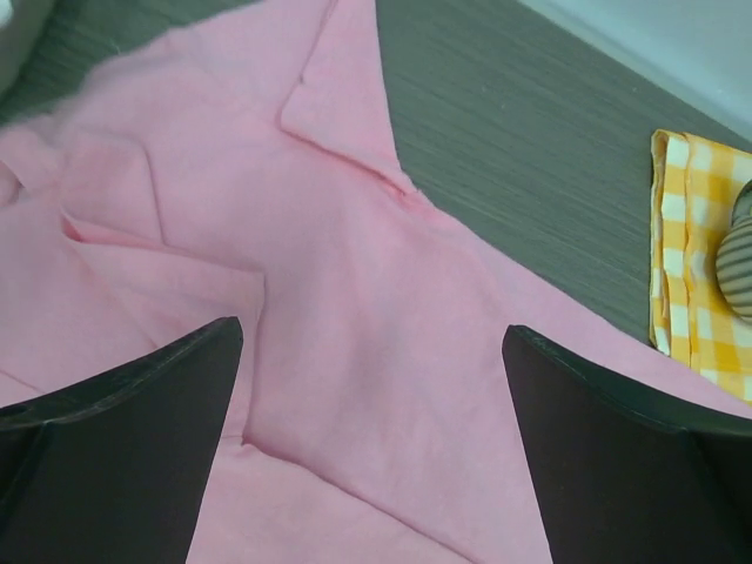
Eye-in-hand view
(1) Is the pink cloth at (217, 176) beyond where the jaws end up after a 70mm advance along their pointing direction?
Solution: yes
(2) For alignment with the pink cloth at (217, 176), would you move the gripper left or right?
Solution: Going by the photo, left.
